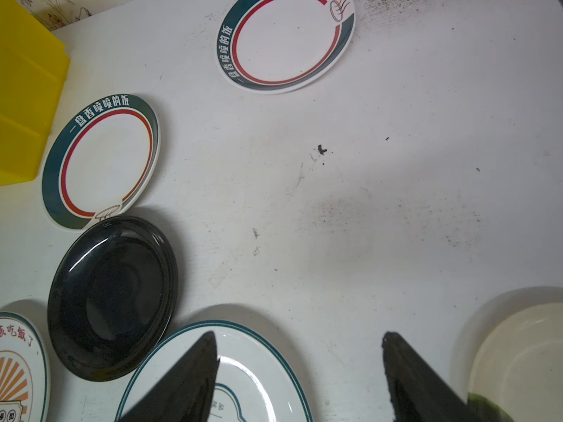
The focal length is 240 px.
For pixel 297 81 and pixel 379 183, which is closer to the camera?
pixel 379 183

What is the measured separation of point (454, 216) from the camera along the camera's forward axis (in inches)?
7.91

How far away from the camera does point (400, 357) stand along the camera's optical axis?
7.6cm

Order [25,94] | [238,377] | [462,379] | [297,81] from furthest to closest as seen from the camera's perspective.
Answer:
[25,94]
[297,81]
[238,377]
[462,379]

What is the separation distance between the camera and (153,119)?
1.021 feet

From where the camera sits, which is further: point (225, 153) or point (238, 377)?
point (225, 153)

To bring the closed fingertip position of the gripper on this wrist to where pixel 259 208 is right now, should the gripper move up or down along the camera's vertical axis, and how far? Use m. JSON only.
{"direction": "up", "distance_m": 0.052}

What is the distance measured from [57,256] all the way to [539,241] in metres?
0.509

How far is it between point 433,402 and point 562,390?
0.661ft

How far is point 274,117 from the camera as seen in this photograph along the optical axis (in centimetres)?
28.2

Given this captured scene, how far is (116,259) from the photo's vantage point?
11.01 inches

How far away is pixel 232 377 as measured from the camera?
8.61 inches

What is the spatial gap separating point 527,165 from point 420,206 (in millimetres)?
98

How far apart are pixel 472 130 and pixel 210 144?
0.929ft

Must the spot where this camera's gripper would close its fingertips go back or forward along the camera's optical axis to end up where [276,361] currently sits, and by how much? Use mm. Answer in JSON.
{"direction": "forward", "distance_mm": 101}

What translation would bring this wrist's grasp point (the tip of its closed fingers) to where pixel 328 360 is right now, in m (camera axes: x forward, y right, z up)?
(0.106, 0.035, -0.070)

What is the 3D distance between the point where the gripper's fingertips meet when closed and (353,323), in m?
0.129

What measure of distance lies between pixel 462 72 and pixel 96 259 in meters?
0.442

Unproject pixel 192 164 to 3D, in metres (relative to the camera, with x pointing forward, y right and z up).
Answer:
(0.295, -0.107, 0.053)

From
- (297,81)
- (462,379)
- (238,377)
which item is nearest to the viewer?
(462,379)

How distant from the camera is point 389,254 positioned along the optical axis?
0.683ft

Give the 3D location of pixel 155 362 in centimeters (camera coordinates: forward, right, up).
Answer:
(22.4, -11.3, -12.9)

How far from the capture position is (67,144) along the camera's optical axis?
0.348 metres

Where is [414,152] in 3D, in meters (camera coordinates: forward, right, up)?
(0.226, 0.133, 0.054)

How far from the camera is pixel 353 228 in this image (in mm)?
223

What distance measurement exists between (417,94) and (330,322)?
23.3 cm

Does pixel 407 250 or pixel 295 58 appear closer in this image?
pixel 407 250
